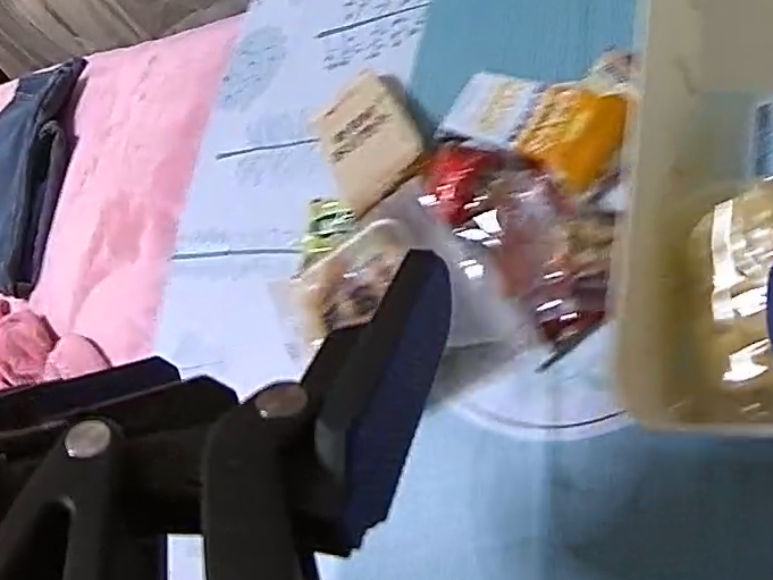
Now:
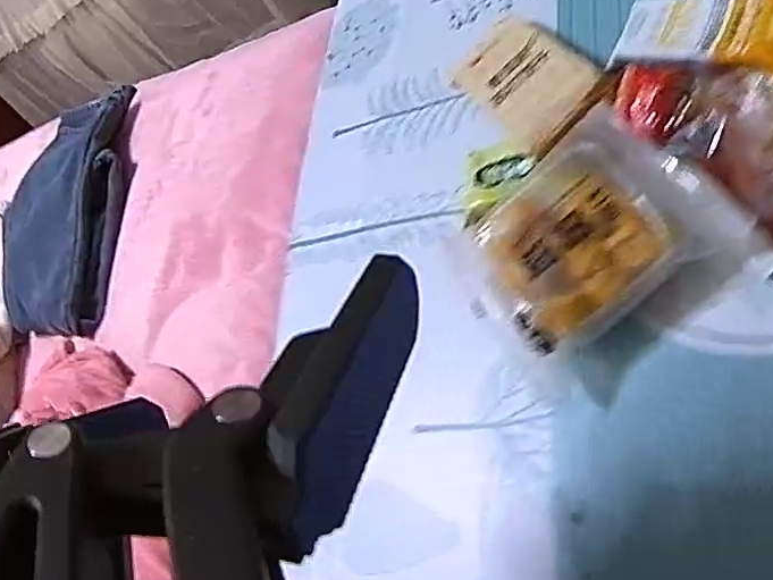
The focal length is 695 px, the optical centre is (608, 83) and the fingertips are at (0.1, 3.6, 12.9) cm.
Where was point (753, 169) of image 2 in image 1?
[528, 270]
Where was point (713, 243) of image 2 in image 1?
[481, 334]
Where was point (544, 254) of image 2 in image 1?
[338, 317]
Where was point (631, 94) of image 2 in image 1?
[441, 174]
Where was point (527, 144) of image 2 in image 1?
[352, 205]
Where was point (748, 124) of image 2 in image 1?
[527, 226]
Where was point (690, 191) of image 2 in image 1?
[473, 279]
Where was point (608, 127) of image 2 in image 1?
[416, 204]
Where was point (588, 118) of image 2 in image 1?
[401, 191]
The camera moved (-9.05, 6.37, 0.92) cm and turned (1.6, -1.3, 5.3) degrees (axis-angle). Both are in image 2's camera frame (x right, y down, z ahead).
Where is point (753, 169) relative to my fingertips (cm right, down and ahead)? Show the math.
Match in image 1: (528, 270)
Lens distortion: small
Corrected for the turn = (528, 270) rotated by (-1.6, 1.3, -5.3) degrees = (562, 296)
Parallax in x = 562 - 753 = -191 px
Pixels from centre = 562 - 608 = -46 px
Depth = (focal length * move right - pixels from centre * move ahead) / parallax = (695 * (-9.05) - (-46) * 0.92) / (-191) = (-6289.75 - (-42.32)) / (-191) = -6247.43 / (-191) = 32.7 cm
Right of the camera: about 7.0 cm
Down from the camera: about 4.1 cm
From the fingertips = (right, down, depth) - fingertips = (7.0, 4.1, 32.7) - (0.1, 3.6, 12.9) = (6.9, 0.5, 19.8) cm
Would closing now pinch that exact spot? no
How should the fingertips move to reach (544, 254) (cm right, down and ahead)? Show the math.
Match in image 1: (338, 317)
Lens distortion: too large to triangulate
Depth: about 31.8 cm
Right of the camera: about -3.0 cm
Down from the camera: about 8.0 cm
From the fingertips = (right, down, depth) - fingertips = (-3.0, 8.0, 31.8) - (0.1, 3.6, 12.9) = (-3.1, 4.4, 18.9) cm
Would closing now pinch that exact spot? no
